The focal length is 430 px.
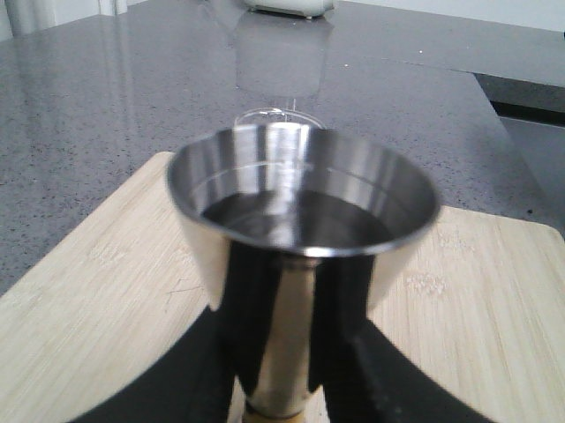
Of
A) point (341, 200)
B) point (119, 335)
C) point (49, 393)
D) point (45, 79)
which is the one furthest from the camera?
point (45, 79)

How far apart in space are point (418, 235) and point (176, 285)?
0.508 feet

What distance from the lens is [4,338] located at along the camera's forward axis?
0.548ft

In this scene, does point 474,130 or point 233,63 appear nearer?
point 474,130

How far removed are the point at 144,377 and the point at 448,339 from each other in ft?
0.527

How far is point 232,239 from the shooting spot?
0.060 metres

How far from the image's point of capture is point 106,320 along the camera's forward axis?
0.592 feet

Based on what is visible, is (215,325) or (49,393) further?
(49,393)

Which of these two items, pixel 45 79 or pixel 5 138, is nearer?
pixel 5 138

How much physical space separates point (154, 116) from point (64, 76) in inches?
5.39

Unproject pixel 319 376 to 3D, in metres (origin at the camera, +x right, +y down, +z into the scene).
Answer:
(0.007, 0.036, 0.087)

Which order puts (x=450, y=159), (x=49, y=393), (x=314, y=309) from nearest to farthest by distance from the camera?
1. (x=314, y=309)
2. (x=49, y=393)
3. (x=450, y=159)

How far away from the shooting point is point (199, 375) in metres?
0.070

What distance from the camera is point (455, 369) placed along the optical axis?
0.181m

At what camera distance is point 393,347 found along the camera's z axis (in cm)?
8.0

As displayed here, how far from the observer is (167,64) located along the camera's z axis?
0.534 metres

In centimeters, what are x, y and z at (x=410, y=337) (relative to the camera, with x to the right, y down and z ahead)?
(5.6, 6.3, 19.2)

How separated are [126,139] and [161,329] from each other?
8.49 inches

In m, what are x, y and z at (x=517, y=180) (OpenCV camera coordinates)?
(0.202, -0.012, 0.377)

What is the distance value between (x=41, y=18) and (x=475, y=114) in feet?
1.945

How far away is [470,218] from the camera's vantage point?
28.0 centimetres

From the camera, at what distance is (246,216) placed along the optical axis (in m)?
0.102

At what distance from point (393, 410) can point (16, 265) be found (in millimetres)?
220
